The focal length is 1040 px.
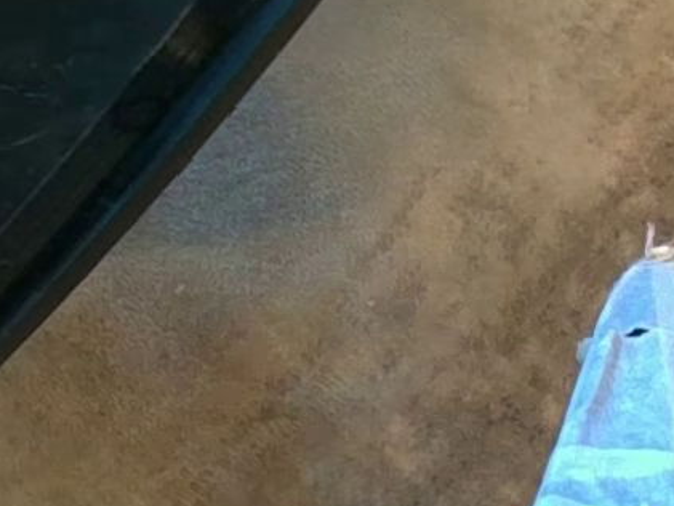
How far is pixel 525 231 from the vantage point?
1.764 feet

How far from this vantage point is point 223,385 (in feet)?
1.884

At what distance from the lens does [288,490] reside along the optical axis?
57.0cm

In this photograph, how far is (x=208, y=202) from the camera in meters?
0.572

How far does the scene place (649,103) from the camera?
522 mm

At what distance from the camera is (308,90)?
1.833ft

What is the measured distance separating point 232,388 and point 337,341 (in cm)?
6.1

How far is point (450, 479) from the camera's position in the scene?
0.551 m

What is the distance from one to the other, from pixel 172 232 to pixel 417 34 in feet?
0.537

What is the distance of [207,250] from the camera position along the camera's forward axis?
0.573 metres

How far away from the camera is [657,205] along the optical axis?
1.715ft

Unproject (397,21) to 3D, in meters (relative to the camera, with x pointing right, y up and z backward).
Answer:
(0.033, 0.117, -0.548)

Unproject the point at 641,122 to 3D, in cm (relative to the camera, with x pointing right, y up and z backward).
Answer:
(15.5, 6.8, -52.3)

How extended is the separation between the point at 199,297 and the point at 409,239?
11.4 centimetres

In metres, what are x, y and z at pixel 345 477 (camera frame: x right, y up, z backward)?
(0.005, -0.121, -0.563)
